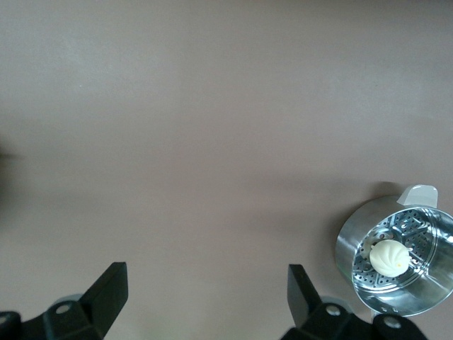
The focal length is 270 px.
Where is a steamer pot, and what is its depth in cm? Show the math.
Pixel: (356, 239)
Edges: (379, 198), (420, 312)
Apparent size = sqrt((420 - 379)**2 + (312 - 198)**2) = 121 px
Physical size ~ 24.8 cm
Depth = focal length * physical size / apparent size = 270 * 24.8 / 121 = 55.3 cm
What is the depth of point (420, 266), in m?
0.608
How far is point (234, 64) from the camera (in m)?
0.503
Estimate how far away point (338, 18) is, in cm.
49.8
